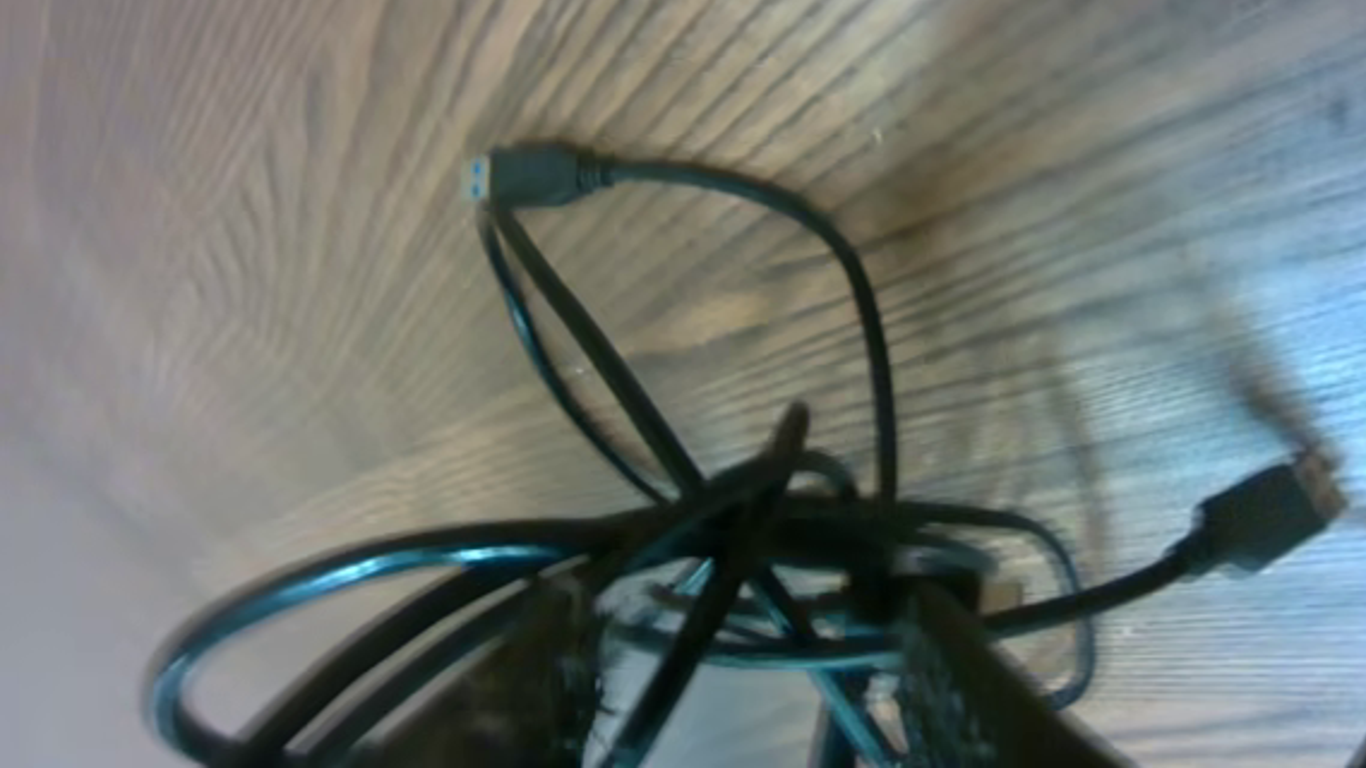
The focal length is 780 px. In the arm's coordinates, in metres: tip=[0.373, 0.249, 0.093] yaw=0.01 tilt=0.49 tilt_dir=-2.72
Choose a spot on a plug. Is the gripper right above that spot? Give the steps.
Plug: at (546, 171)
Where the gripper would land: (969, 247)
Error right in the picture ≈ -0.114 m
Error up in the picture ≈ -0.003 m
Picture right, in the arm's axes = (cos(yaw), sin(yaw)) = (cos(0.01), sin(0.01)) = (1.000, 0.010)
Picture up, in the arm's axes = (-sin(yaw), cos(yaw)) = (-0.010, 1.000)
Move = error right · picture right + error up · picture up = -0.114 · (1.000, 0.010) + (-0.003) · (-0.010, 1.000) = (-0.114, -0.004) m
New position = tip + move = (0.373, 0.249) + (-0.114, -0.004) = (0.259, 0.245) m
Distance to move = √((-0.114)² + (-0.004)²) = 0.114 m
Lined up (within 0.02 m)? 0.114 ≥ 0.02, so no
